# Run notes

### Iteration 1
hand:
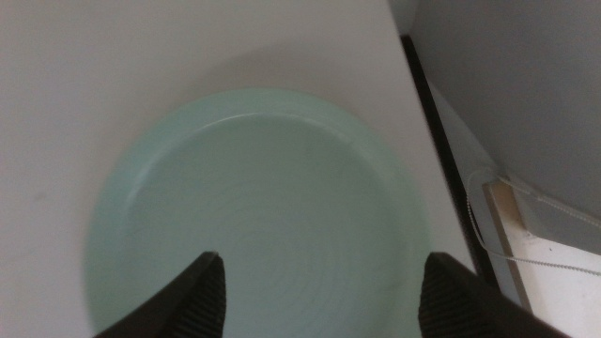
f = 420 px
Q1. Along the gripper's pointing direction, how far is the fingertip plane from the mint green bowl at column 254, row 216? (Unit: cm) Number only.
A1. 11.3


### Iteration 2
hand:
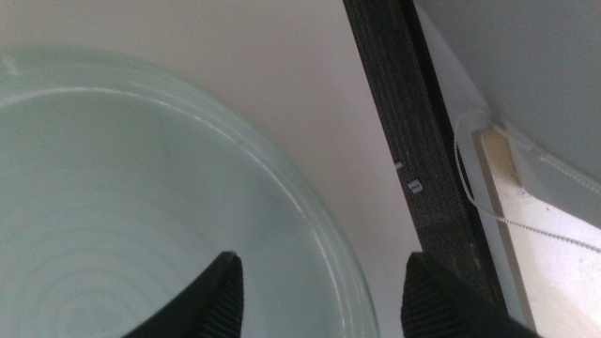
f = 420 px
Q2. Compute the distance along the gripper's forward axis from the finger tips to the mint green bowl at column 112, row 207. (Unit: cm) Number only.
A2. 2.9


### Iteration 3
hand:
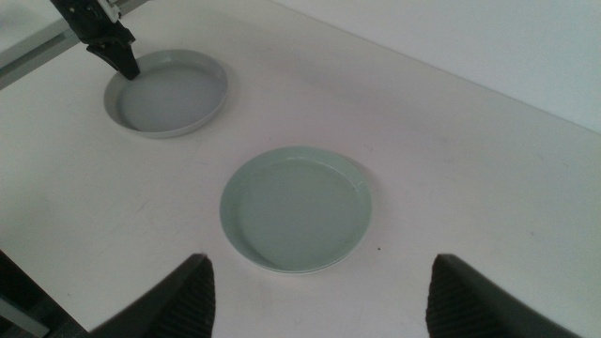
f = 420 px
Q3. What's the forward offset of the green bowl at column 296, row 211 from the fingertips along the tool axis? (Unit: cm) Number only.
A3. 37.3

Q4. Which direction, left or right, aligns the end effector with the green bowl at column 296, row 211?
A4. left

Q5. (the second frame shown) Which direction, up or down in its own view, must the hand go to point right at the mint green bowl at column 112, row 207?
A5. up

